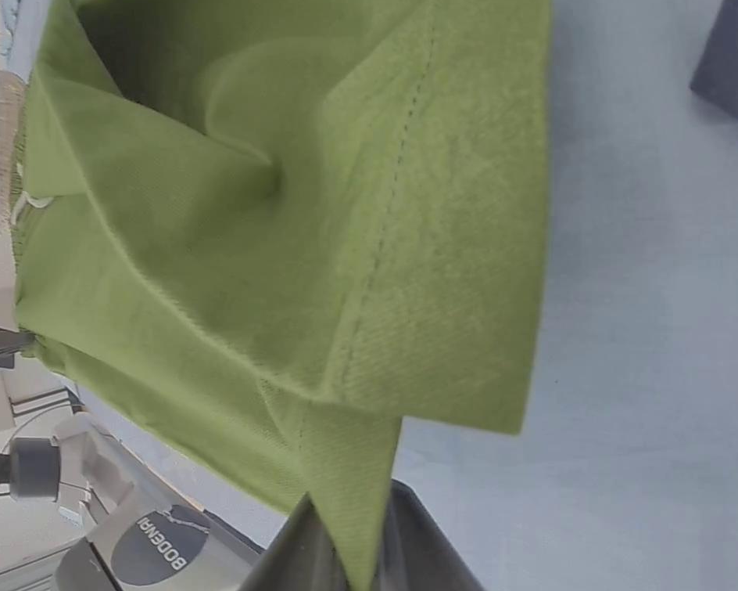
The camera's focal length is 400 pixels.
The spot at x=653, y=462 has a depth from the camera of 77 millimeters.
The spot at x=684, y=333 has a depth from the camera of 69 millimeters.
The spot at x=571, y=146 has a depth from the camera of 77 millimeters.
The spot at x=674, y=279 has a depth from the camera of 69 millimeters.
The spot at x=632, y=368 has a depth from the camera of 77 millimeters.
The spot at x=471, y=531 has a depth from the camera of 111 millimeters.
